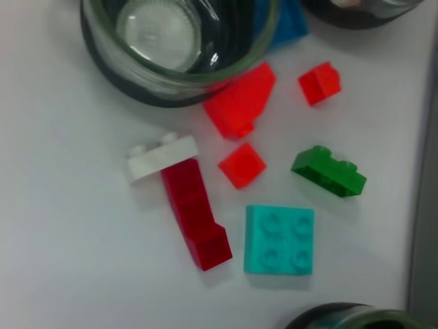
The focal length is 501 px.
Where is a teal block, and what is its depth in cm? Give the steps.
Location: (280, 239)
Opposite edges: (277, 275), (280, 206)
Size in the image = √((280 − 277)² + (275 − 206)²) = 69 px
Real size ≈ 3.3 cm
Distance from the camera = focal length × real size / size in the image = 501 × 3.3 / 69 = 24.0 cm
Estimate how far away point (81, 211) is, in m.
0.22
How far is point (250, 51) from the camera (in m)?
0.20
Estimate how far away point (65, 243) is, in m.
0.22
